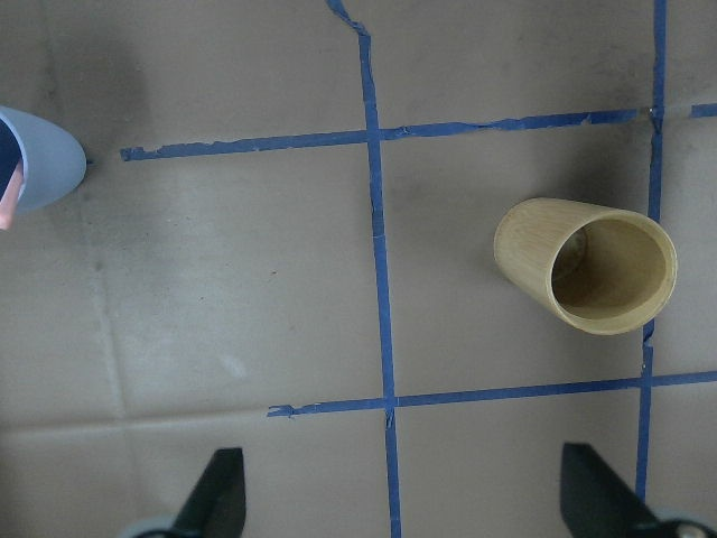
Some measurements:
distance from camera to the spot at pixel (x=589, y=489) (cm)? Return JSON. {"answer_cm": 12.7}
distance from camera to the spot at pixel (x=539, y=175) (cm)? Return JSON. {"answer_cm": 43.5}
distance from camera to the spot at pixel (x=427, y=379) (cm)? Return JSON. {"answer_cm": 47.1}
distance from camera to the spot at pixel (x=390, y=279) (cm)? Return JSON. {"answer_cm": 45.1}
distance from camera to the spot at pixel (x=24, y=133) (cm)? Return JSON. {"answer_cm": 33.3}
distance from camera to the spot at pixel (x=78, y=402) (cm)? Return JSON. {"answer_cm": 47.1}
